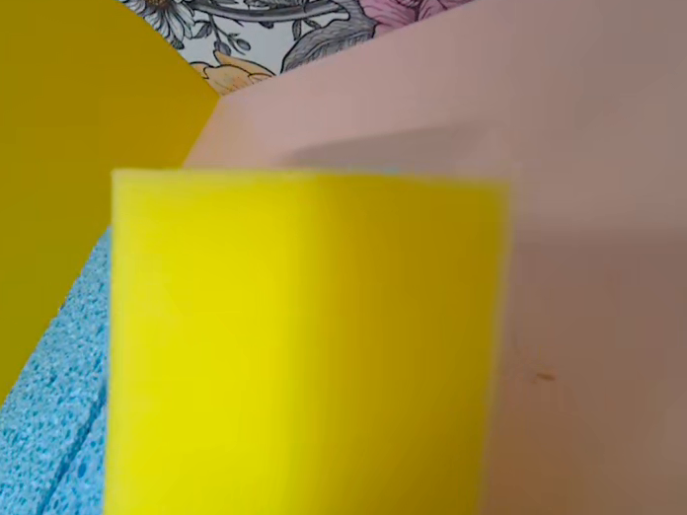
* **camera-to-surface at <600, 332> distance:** 12.0 cm
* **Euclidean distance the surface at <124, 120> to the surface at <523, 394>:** 21.7 cm
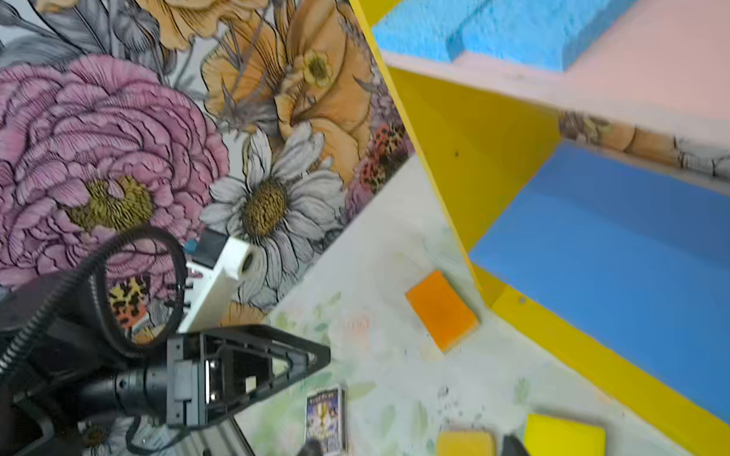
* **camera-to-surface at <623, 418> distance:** 42.6 cm
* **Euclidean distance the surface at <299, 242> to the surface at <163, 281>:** 24.4 cm
